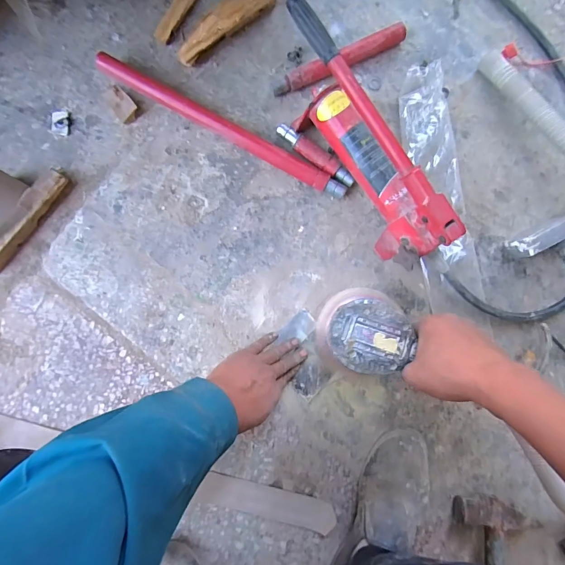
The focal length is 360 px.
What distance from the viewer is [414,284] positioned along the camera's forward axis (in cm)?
60.1

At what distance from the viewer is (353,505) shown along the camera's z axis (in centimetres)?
57.5

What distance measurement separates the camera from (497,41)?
634mm

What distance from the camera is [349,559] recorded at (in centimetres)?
51.3

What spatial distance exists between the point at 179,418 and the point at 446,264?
0.458 metres

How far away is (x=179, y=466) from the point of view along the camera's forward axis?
30.0 centimetres

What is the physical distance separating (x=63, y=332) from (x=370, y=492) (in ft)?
1.763

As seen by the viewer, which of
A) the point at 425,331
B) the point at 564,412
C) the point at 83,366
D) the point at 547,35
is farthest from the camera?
the point at 547,35

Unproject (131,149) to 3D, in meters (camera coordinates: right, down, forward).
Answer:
(-0.253, -0.223, 0.599)

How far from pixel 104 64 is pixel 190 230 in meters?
0.302

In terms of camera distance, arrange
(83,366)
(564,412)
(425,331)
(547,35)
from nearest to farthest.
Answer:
(564,412)
(425,331)
(83,366)
(547,35)

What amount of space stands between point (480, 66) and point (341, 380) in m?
0.585

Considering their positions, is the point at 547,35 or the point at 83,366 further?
the point at 547,35

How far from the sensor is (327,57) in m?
0.477

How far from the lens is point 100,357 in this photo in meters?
0.576

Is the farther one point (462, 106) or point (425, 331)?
point (462, 106)

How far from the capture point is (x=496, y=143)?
24.51 inches

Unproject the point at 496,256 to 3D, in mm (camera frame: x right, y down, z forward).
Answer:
(364, -45, 609)

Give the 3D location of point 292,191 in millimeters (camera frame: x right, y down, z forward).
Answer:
(16, -153, 602)

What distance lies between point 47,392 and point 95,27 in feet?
2.025

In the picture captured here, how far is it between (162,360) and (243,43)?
55.0 cm

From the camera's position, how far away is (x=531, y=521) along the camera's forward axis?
1.799 feet
